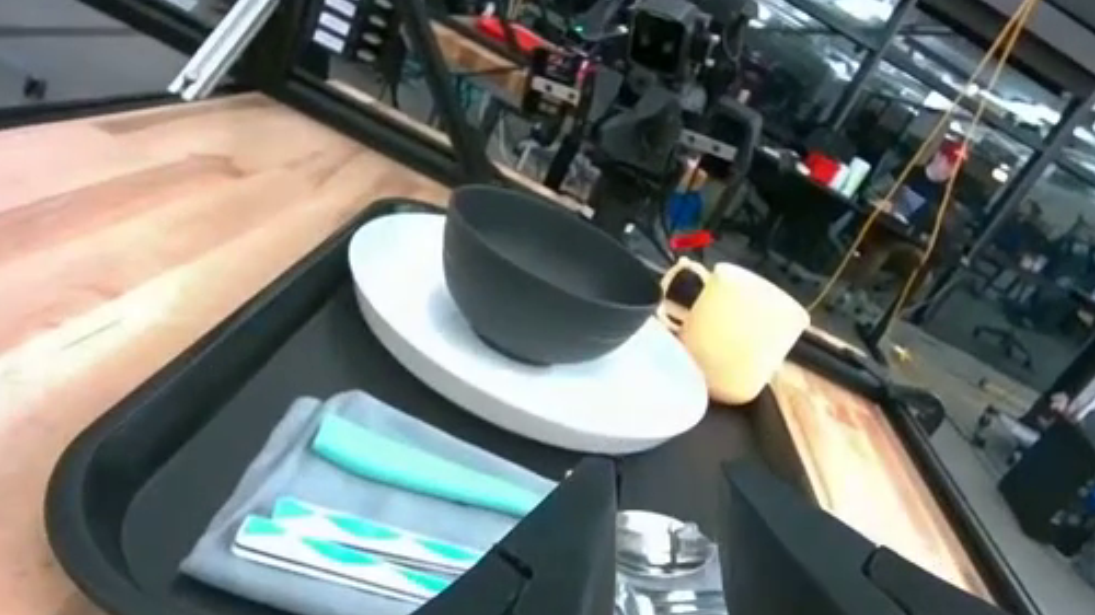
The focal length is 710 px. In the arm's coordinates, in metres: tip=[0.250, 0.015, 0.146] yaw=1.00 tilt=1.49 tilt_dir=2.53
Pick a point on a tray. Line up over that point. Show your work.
Tray: pixel (204, 458)
Where the gripper would land: below the picture
Gap right in the picture ~ -0.127 m
Gap up in the picture ~ 0.164 m
Picture right, in the arm's axes = (cos(yaw), sin(yaw)) = (cos(1.00), sin(1.00)) = (0.540, 0.841)
Picture up, in the arm's axes = (-sin(yaw), cos(yaw)) = (-0.841, 0.540)
Move = gap right * picture right + gap up * picture up = -0.127 * (0.540, 0.841) + 0.164 * (-0.841, 0.540) = (-0.207, -0.018) m
New position = tip + move = (0.250, 0.015) + (-0.207, -0.018) = (0.043, -0.003) m
Length of the move = sqrt((-0.207)**2 + (-0.018)**2) = 0.208 m
Lined up before moving (within 0.02 m)? 0.208 >= 0.02, so no
